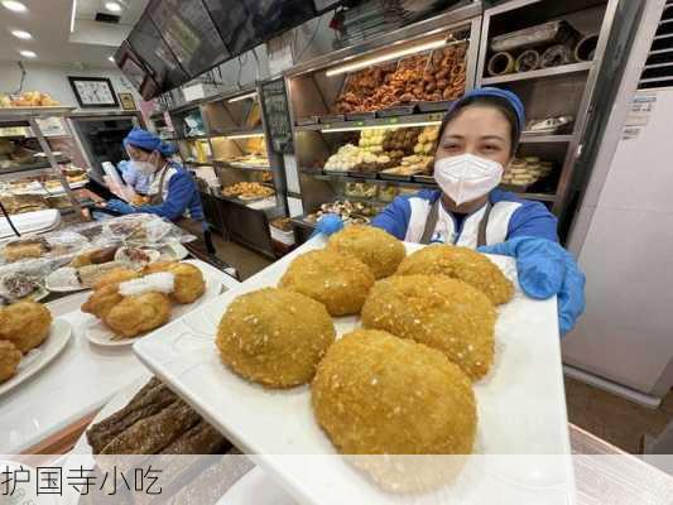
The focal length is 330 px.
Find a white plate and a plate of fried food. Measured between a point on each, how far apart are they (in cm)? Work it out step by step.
White plate: pixel (177, 312), depth ≈ 47.1 cm
Plate of fried food: pixel (106, 264), depth ≈ 58.1 cm
Gap across the image ≈ 19.1 cm
Depth gap = 58.1 - 47.1 = 11.0 cm
Total distance = sqrt(gap across the image^2 + depth gap^2) = sqrt(19.1^2 + 11.0^2) = 22.0 cm
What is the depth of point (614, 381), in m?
0.784
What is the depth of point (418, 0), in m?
0.765
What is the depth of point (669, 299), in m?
0.656
